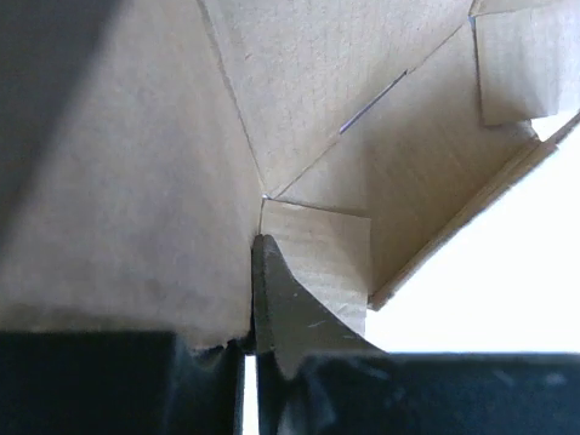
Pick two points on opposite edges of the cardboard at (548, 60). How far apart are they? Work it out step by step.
True span ≈ 3.7 cm
Edges: (540, 7), (557, 111)
Apparent span = √((557 - 540)² + (111 - 7)²) = 105 px
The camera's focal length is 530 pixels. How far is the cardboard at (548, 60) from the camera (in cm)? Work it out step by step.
Depth = focal length · true span / apparent span = 530 · 3.7 / 105 = 18.7 cm
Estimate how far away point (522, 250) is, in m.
0.207
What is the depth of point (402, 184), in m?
0.174
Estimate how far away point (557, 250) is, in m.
0.215
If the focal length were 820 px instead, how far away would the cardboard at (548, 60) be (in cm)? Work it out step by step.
Depth = focal length · true span / apparent span = 820 · 3.7 / 105 = 28.9 cm
